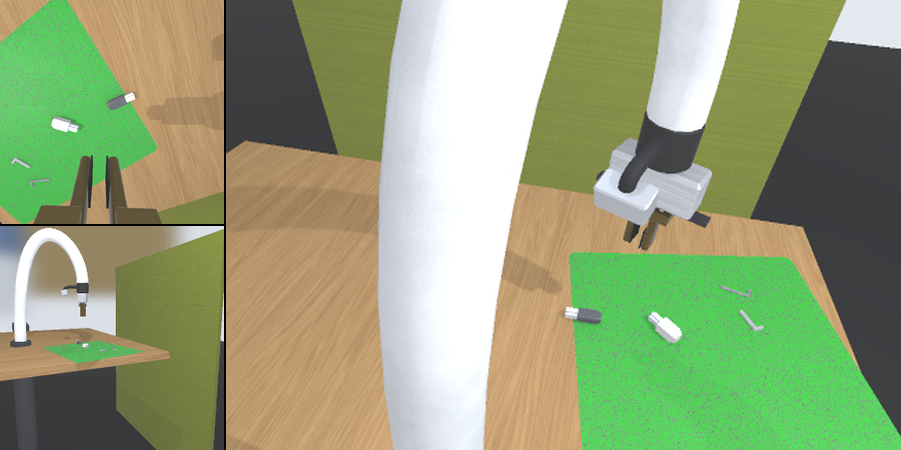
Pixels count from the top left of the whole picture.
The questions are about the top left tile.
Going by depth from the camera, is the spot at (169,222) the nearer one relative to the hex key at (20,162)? no
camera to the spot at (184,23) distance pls 8.2 inches
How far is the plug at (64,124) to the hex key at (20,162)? 4.7 inches
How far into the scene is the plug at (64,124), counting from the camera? 8.4 inches
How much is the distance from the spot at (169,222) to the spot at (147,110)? 19.5 inches
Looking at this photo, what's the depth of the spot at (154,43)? 8.3 inches
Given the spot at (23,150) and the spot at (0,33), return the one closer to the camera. the spot at (0,33)
